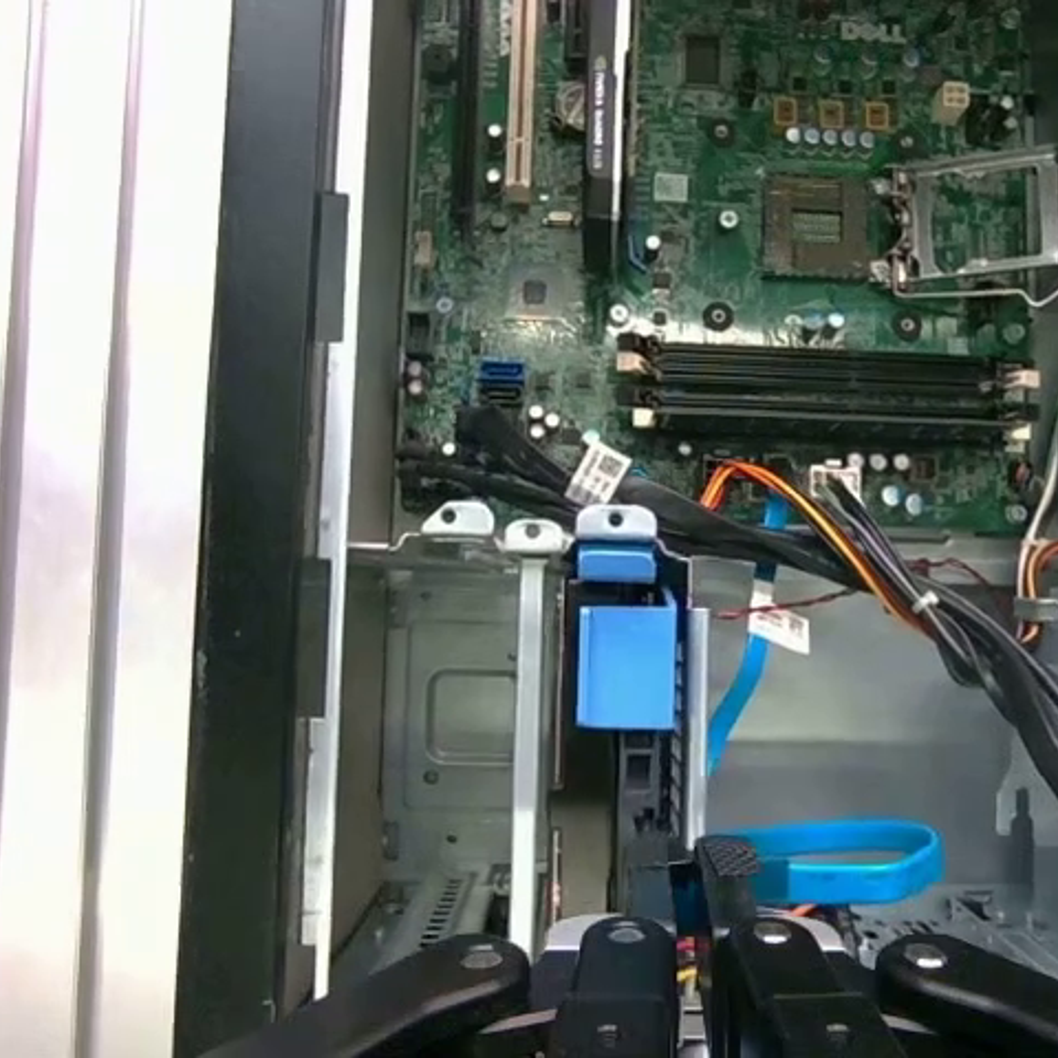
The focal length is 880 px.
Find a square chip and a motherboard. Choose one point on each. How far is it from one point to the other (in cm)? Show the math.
Square chip: at (816, 214), depth ≈ 34.5 cm
Motherboard: at (717, 230), depth ≈ 34.3 cm
Difference across the image ≈ 4.0 cm
Depth difference = 34.5 - 34.3 = 0.2 cm
Distance = √(difference across the image² + depth difference²) = √(4.0² + 0.2²) = 4.0 cm
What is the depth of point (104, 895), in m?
0.329
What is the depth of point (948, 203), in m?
0.347
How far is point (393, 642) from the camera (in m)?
0.338
